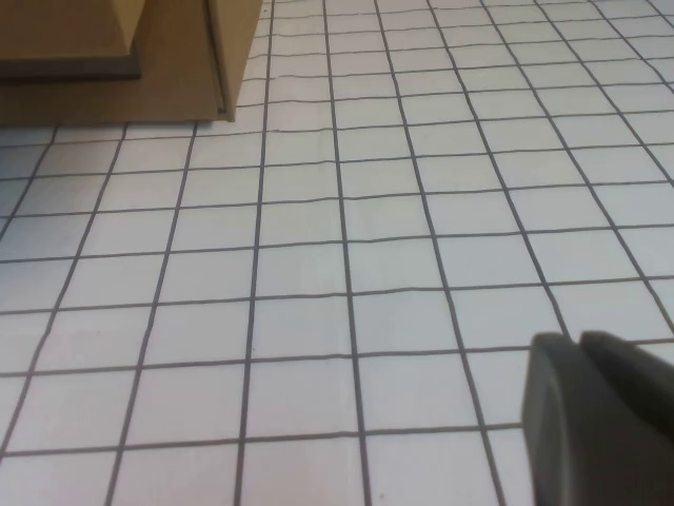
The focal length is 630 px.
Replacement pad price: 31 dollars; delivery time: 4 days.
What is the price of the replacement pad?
The replacement pad costs 31 dollars.
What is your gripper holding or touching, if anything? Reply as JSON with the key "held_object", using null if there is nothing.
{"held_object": null}
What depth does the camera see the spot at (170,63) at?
About 41.0 centimeters.
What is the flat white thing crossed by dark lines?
It is a surface marked with a grid, like a tiled floor or tabletop.
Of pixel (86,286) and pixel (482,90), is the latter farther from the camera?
Yes.
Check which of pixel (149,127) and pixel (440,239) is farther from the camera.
Pixel (149,127).
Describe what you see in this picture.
A white surface with a dark grid stretches across the view, with a brown, boxy structure at the top left and a blurry dark grey shape at the bottom right.
